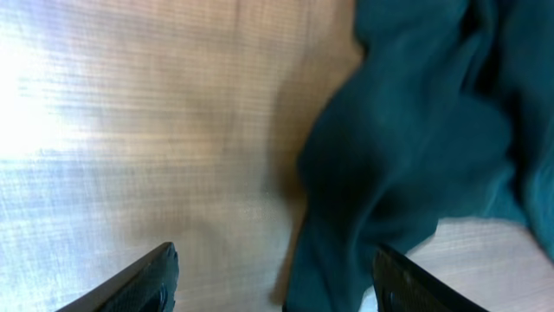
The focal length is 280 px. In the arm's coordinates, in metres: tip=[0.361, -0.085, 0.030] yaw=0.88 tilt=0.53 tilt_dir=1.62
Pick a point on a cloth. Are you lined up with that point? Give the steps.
Cloth: at (429, 150)
Where the gripper would land: (237, 215)
Gap right in the image ≈ 0.116 m
Gap up in the image ≈ 0.030 m
Image right, in the arm's axes = (cos(yaw), sin(yaw)) = (cos(0.88), sin(0.88)) = (0.637, 0.771)
Image up, in the arm's axes = (-sin(yaw), cos(yaw)) = (-0.771, 0.637)
Move = gap right * image right + gap up * image up = 0.116 * (0.637, 0.771) + 0.030 * (-0.771, 0.637) = (0.051, 0.109) m
New position = tip + move = (0.361, -0.085) + (0.051, 0.109) = (0.412, 0.024) m
Length of the move = sqrt(0.051^2 + 0.109^2) = 0.120 m
Lined up (within 0.02 m)? 0.120 >= 0.02, so no
